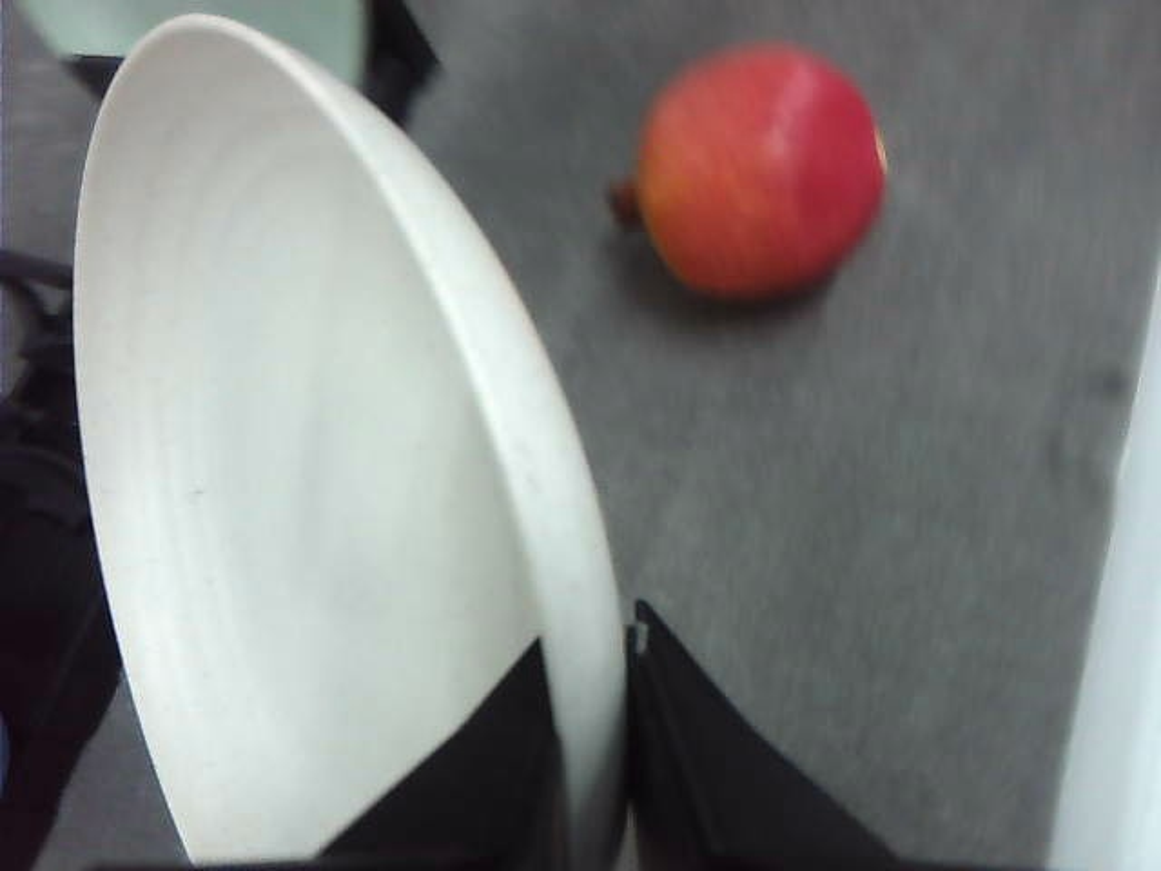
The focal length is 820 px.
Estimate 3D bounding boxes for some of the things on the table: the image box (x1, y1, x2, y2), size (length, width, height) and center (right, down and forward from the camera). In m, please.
red pomegranate: [613, 44, 885, 299]; [0.073, 0.069, 0.070]; [0.059, -0.077, 0.274] m

